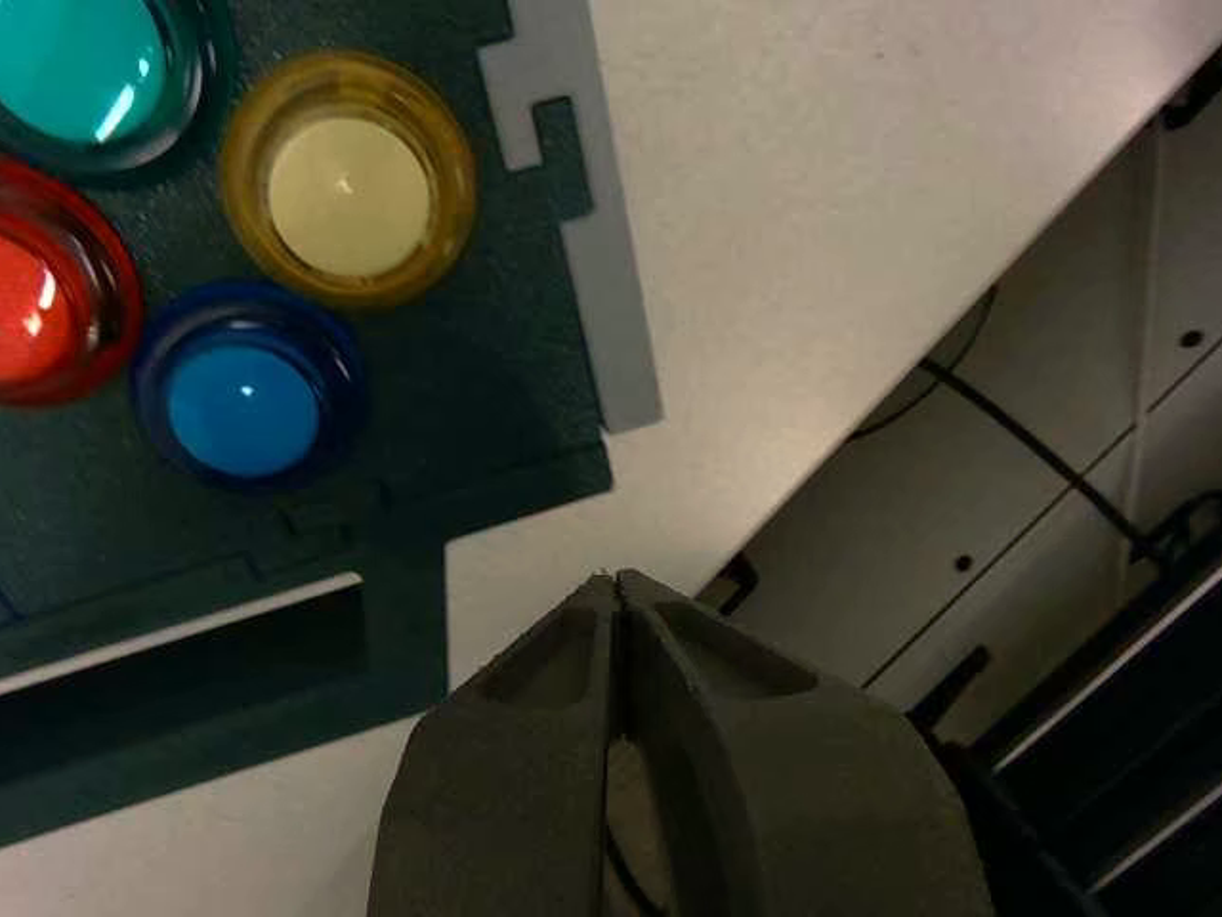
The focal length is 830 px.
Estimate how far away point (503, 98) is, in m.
0.112
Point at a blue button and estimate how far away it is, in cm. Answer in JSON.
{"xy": [239, 400], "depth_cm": 11.5}
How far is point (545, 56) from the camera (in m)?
0.110
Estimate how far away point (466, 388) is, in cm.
13.1
